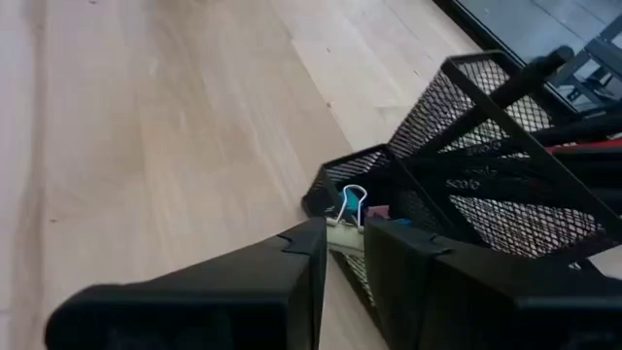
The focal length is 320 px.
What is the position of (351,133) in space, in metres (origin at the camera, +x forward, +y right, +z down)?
(0.251, 0.031, -0.034)

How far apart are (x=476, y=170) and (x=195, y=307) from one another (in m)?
0.152

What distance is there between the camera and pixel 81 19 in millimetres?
230

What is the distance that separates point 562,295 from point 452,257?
0.070 feet

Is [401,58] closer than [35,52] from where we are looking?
No

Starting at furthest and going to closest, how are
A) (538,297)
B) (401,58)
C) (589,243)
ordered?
1. (401,58)
2. (589,243)
3. (538,297)

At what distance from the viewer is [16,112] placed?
0.173m

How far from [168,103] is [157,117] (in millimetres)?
14

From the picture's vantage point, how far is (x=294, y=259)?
0.201ft

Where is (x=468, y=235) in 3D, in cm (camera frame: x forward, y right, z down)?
(16.6, 8.3, 3.2)

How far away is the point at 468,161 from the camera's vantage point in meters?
0.158

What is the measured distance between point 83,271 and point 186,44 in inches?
7.33

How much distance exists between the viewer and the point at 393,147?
19.8cm

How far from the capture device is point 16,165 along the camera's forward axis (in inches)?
6.19

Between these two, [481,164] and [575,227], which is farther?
[481,164]

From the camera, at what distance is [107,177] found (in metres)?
0.168

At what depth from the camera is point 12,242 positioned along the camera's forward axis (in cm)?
13.8

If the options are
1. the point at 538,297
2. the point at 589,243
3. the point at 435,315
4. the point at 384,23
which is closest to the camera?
the point at 538,297

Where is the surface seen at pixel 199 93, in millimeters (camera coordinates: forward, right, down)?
(225, -81, -59)

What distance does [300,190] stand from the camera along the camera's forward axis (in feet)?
0.670

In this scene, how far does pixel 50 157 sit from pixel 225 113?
4.05 inches

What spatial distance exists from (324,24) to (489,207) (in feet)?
0.881
